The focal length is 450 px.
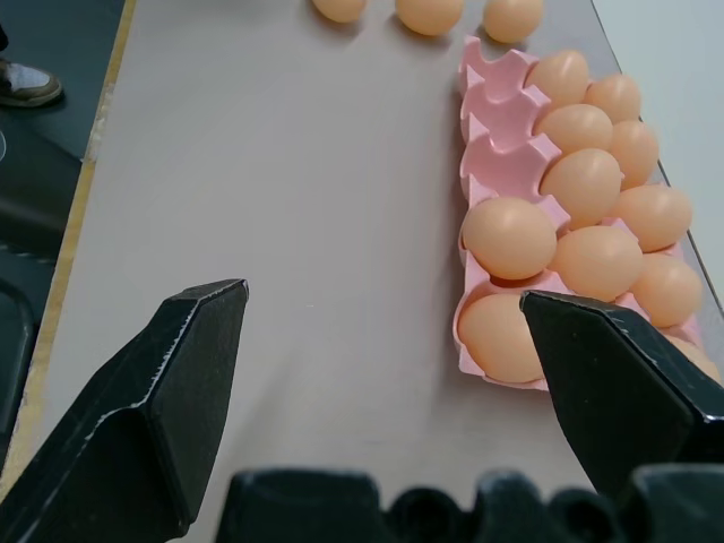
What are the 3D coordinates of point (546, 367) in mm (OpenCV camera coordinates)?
(40, 20, 94)

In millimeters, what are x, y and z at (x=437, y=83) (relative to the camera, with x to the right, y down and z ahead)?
(54, -128, 305)

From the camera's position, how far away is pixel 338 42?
29.2 cm

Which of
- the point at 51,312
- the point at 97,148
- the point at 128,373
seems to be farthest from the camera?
the point at 97,148

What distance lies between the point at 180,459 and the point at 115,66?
24.0 centimetres

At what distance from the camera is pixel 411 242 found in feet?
0.780

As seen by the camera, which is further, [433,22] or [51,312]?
[433,22]

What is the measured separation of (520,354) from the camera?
18.3 cm

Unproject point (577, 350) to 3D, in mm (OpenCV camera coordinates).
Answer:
(40, 15, 80)

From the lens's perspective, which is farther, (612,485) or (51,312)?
(51,312)

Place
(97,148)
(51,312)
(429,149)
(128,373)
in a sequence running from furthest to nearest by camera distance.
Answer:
(429,149), (97,148), (51,312), (128,373)

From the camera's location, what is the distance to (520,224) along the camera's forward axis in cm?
20.4

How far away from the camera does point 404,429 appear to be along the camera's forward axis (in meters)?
0.190

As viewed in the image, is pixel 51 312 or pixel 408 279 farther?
pixel 408 279

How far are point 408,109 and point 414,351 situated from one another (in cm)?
16.0

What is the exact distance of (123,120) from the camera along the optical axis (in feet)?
0.725

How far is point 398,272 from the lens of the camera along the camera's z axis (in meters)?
0.227

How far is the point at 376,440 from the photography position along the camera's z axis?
0.604ft

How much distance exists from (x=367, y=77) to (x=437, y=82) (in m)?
0.053

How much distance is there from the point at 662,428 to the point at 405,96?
26.5 cm

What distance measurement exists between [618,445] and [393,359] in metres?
0.135

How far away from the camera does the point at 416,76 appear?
30.2 cm

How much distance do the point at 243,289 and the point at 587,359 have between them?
72mm
